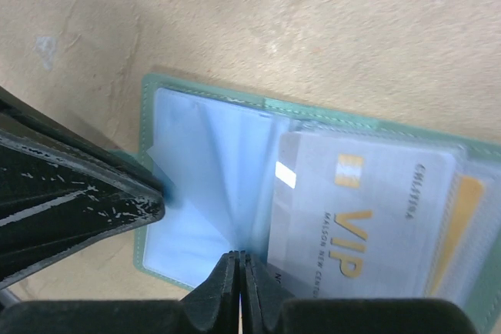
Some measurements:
**Question:** Cropping steadily from the right border, which object starts losing pixels first: the tan-orange card at column 461, row 215 or the white VIP credit card at column 359, row 215?
**Answer:** the tan-orange card

**Question:** If the tan-orange card at column 461, row 215 is to end up where the white VIP credit card at column 359, row 215 is now, must it go left or right in the camera view?
**Answer:** left

